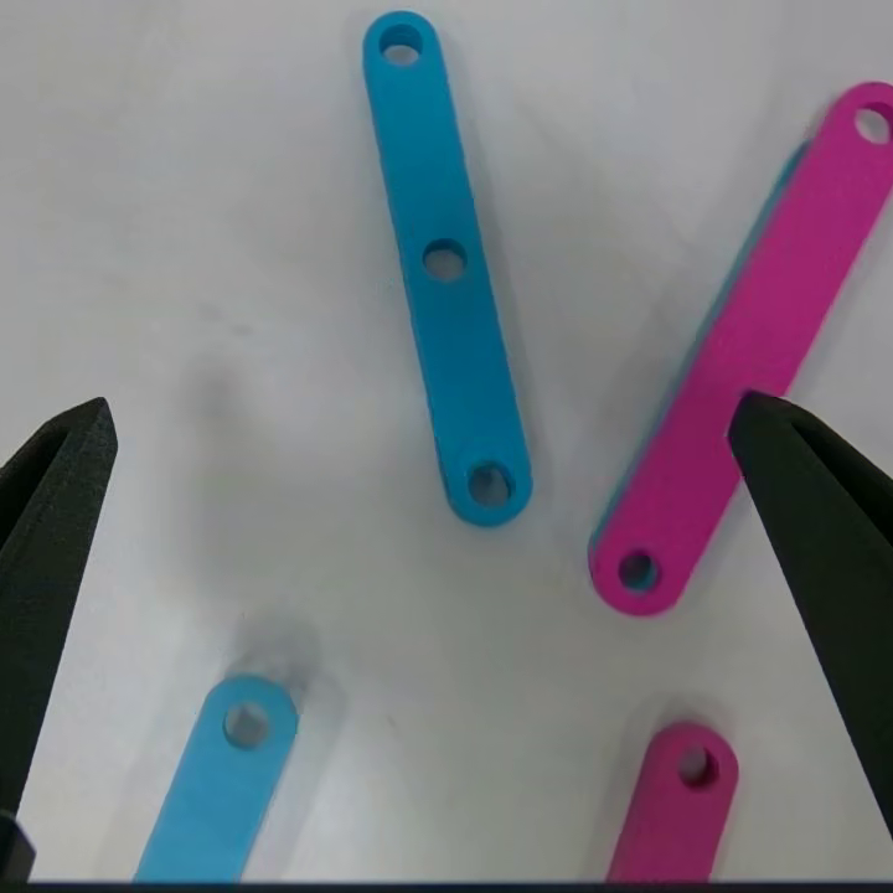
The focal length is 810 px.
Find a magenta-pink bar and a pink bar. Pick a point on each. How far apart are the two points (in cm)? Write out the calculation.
Magenta-pink bar: at (666, 851), depth: about 16.7 cm
Pink bar: at (682, 485), depth: about 16.7 cm
Difference across the image: about 7.6 cm
Depth difference = 16.7 - 16.7 = 0.0 cm
Straight-line distance = sqrt(difference across the image^2 + depth difference^2) = sqrt(7.6^2 + 0.0^2) = 7.6 cm
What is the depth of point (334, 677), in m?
0.17
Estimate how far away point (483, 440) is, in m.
0.17
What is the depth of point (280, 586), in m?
0.18
